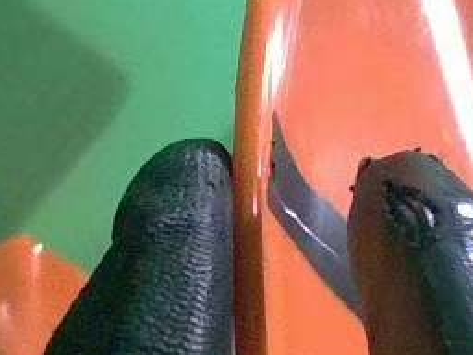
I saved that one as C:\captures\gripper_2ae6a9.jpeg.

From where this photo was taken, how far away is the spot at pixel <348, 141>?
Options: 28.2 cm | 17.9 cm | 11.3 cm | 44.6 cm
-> 17.9 cm
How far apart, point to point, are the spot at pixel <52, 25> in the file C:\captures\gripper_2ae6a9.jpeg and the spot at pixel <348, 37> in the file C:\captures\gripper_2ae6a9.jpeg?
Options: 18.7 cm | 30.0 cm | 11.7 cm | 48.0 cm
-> 30.0 cm
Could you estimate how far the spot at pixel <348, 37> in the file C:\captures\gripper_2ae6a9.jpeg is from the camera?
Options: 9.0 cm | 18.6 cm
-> 18.6 cm
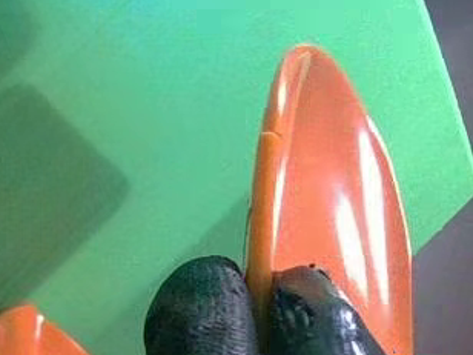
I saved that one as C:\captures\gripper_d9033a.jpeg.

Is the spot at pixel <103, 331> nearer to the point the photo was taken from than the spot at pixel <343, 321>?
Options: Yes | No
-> No
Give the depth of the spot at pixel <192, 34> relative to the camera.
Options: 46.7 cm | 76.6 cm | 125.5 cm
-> 46.7 cm
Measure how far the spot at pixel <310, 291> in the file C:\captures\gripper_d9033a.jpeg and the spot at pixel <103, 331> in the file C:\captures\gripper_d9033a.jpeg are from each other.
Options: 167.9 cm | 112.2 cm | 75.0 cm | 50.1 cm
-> 50.1 cm
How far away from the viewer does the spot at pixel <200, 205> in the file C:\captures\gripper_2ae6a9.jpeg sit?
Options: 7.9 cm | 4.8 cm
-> 7.9 cm
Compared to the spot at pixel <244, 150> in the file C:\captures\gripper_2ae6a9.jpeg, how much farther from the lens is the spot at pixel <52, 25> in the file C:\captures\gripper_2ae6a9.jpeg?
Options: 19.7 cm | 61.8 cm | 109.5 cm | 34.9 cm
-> 34.9 cm
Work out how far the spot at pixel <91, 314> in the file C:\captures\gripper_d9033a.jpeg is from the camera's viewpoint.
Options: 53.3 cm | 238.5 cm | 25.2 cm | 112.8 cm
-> 53.3 cm
